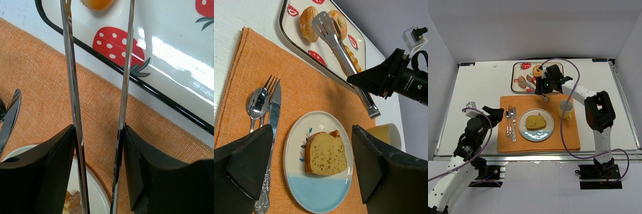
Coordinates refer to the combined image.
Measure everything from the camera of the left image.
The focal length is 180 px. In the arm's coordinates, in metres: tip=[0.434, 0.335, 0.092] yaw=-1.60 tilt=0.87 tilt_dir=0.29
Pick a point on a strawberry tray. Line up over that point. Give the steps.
Strawberry tray: pixel (178, 58)
Spot straight below the gripper: (118, 120)
Offset right in the image: about 0.062 m
Offset up in the image: about 0.068 m
Image right, in the arm's axes = (cos(yaw), sin(yaw)) = (cos(-1.60), sin(-1.60)) = (-0.029, -1.000)
Image up, in the arm's axes = (-sin(yaw), cos(yaw)) = (1.000, -0.029)
Move = offset right * image right + offset up * image up = 0.062 * (-0.029, -1.000) + 0.068 * (1.000, -0.029) = (0.066, -0.064) m
Goal = tip + move = (0.434, 0.335) + (0.066, -0.064) = (0.500, 0.271) m
Distance to move = sqrt(0.066^2 + (-0.064)^2) = 0.092 m
Lined up already (within 0.02 m)? 0.092 >= 0.02, so no
